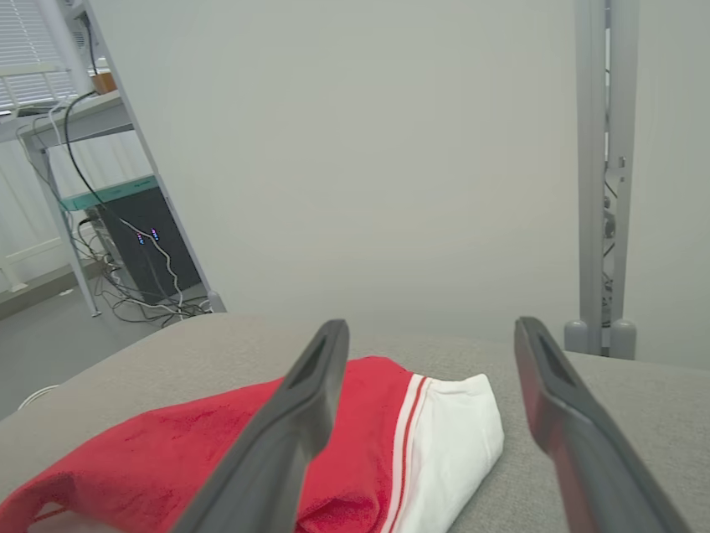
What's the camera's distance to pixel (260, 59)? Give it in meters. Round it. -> 0.79
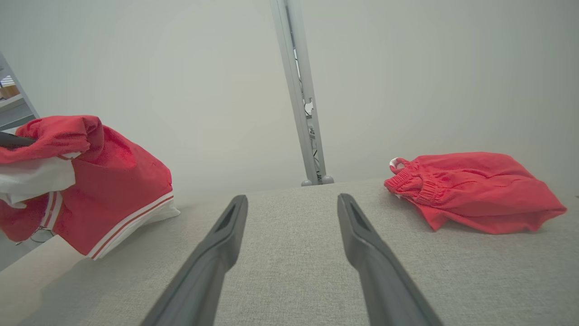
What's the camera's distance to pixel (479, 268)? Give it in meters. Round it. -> 0.21
